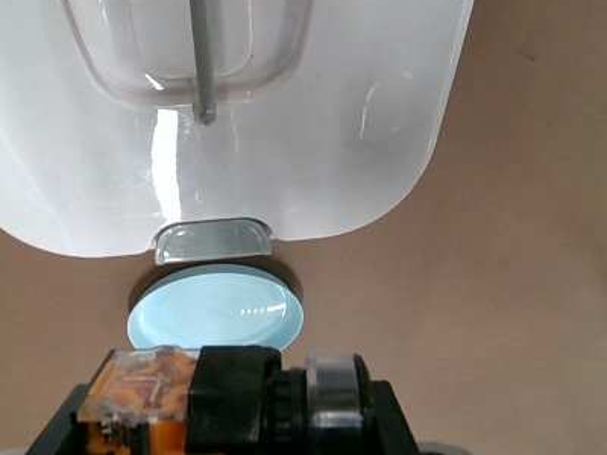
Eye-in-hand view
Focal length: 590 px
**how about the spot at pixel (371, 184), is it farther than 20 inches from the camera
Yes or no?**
No.

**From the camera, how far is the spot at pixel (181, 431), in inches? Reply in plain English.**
Somewhere near 5.0 inches.

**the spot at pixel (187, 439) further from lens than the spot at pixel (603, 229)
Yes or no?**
No.

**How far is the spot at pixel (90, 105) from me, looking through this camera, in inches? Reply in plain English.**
That's 9.6 inches.

